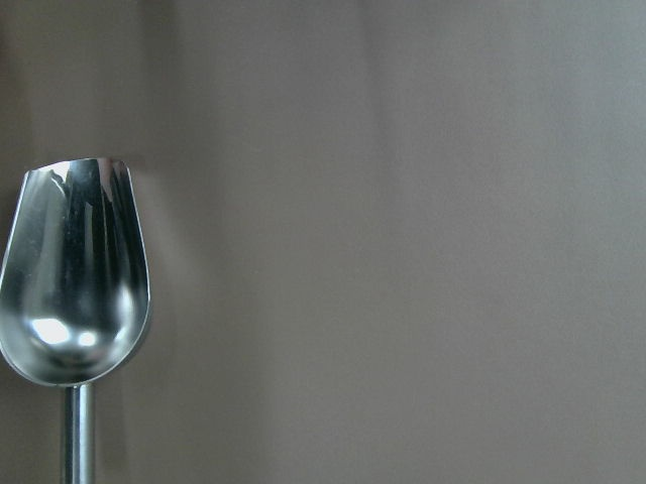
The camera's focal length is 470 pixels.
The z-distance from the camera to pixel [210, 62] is 0.32 meters.
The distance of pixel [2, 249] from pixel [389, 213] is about 0.27 meters.
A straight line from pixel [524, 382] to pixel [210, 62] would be 0.31 meters long.
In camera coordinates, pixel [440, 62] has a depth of 0.32 meters.
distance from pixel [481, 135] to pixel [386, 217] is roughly 0.08 meters
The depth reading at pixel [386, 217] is 0.32 meters.
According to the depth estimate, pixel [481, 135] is 0.31 meters from the camera.
